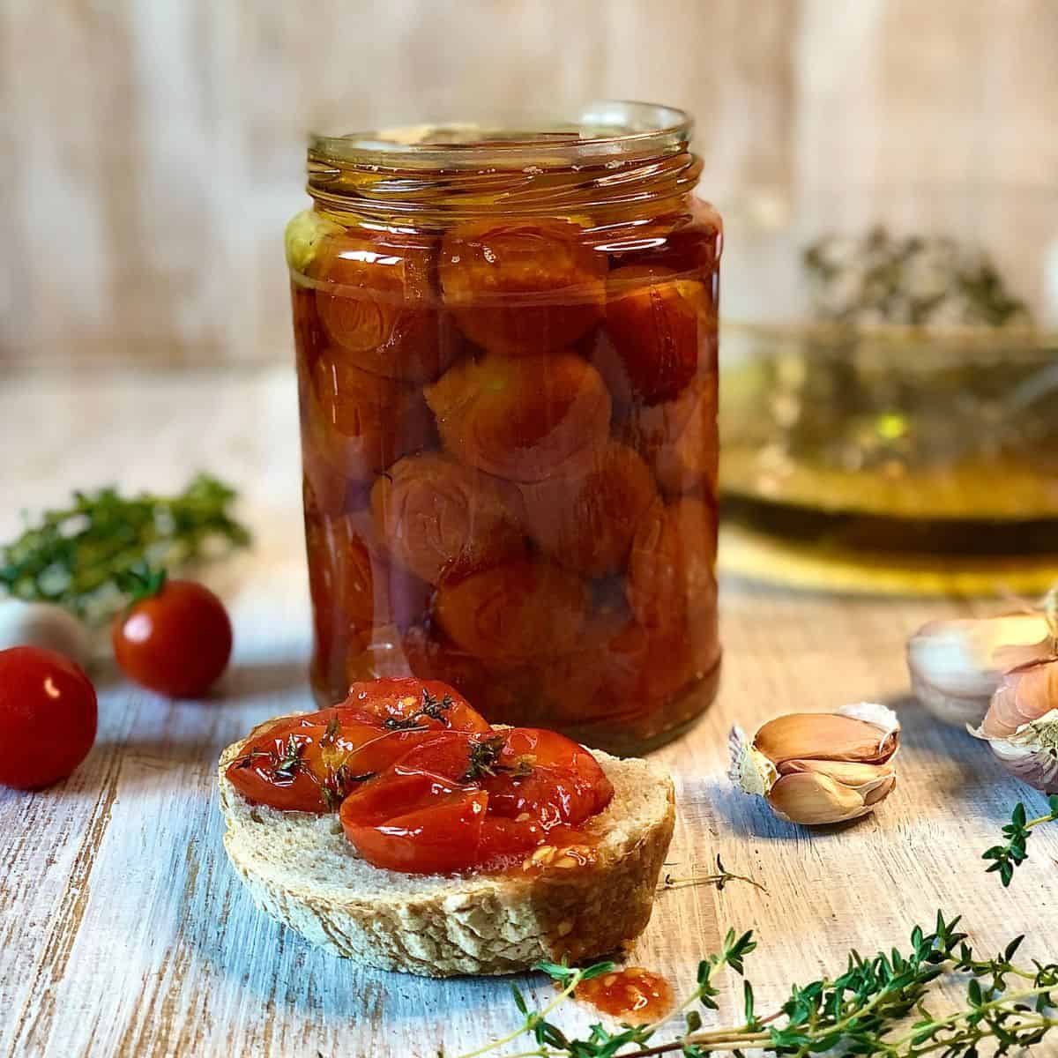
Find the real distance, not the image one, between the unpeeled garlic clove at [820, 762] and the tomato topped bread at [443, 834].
approximately 3.4in
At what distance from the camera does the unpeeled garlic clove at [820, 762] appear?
approximately 16.8in
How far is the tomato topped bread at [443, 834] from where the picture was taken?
approximately 14.9in
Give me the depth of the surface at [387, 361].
approximately 16.7in
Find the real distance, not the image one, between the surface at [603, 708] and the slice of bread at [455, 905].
approximately 3.3in
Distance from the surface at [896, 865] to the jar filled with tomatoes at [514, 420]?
approximately 4.4in
